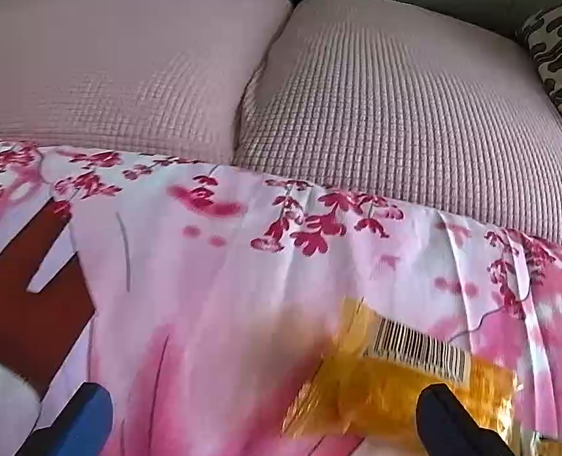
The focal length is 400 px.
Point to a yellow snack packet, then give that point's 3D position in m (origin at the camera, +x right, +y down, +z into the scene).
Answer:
(408,384), at (0.051, 0.061, 0.144)

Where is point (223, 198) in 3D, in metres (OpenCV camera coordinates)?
(-0.036, -0.019, 0.253)

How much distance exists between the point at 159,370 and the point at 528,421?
201 millimetres

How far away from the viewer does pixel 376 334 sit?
160 millimetres

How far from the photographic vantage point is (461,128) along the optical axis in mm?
347

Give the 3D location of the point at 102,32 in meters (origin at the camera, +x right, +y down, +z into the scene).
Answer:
(-0.221, -0.258, 0.437)

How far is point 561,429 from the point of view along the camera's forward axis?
0.561ft

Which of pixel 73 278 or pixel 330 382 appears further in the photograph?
pixel 73 278

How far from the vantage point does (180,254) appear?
21.6cm

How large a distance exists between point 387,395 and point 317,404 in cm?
2.9

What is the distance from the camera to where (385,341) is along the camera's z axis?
0.155 meters

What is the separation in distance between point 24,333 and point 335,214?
7.63 inches

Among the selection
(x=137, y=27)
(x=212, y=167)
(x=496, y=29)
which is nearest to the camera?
(x=212, y=167)

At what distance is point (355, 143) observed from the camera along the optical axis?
324 mm

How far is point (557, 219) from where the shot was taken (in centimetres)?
29.7

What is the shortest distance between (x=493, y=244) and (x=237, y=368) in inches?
7.93

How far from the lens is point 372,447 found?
0.163 meters

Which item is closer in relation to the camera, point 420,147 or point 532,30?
point 420,147
